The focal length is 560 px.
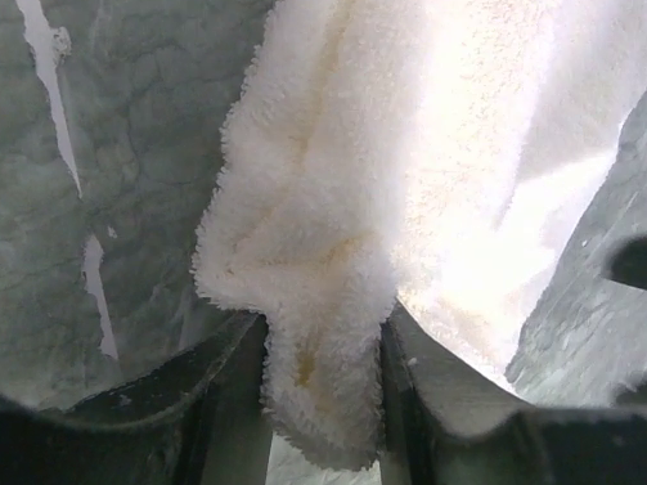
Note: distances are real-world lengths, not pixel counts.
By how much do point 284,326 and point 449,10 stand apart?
81mm

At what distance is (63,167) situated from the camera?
10.9cm

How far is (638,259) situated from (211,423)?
114mm

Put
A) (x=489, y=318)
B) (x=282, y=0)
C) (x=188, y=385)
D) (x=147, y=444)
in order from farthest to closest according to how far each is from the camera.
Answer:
(x=489, y=318) > (x=282, y=0) > (x=188, y=385) > (x=147, y=444)

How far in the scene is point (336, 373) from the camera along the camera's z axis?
0.401ft

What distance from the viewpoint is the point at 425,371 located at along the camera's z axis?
0.089 m

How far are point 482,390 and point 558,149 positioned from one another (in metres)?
0.124

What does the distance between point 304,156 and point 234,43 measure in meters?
0.028

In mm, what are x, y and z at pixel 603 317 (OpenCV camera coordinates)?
(156, 41, 301)

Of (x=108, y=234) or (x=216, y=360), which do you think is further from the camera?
(x=108, y=234)

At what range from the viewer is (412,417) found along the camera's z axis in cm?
8.5

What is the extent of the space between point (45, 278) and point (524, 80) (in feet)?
0.400

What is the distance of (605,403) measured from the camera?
0.355m

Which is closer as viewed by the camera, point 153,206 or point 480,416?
point 480,416

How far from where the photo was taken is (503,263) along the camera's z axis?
18.3 cm

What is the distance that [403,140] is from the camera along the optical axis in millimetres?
129

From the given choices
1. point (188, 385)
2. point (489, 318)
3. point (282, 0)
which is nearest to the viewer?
point (188, 385)

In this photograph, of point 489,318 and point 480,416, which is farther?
point 489,318

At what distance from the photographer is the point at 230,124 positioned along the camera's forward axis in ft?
0.409

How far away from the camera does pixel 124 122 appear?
112mm

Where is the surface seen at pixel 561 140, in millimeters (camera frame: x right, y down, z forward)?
(78, -33, 177)

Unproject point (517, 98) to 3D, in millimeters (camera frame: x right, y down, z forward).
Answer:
(51, -37, 141)

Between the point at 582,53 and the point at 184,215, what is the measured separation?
0.127 metres
